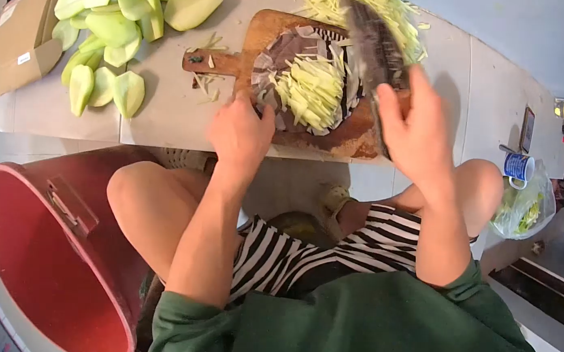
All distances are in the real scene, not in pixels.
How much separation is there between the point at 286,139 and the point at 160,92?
250 millimetres

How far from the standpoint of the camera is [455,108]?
1.634ft

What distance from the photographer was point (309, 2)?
38.5 cm

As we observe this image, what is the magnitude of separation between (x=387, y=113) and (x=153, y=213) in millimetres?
293

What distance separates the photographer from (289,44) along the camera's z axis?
1.229ft

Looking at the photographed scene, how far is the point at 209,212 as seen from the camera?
299 mm

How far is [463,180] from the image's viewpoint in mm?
365

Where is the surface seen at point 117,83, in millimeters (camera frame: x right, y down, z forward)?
(-296, -153, 344)

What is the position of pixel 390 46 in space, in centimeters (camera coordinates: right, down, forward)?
(9.9, -11.9, 19.1)

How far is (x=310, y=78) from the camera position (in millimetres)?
379

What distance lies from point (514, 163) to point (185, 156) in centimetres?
101.9

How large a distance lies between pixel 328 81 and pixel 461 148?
43.5cm

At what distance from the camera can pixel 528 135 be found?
55.3 centimetres

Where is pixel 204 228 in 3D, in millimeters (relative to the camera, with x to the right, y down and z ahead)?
(-96, 65, 289)

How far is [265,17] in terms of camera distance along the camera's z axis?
1.199ft

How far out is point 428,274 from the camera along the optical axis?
0.938ft

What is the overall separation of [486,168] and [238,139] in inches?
17.56
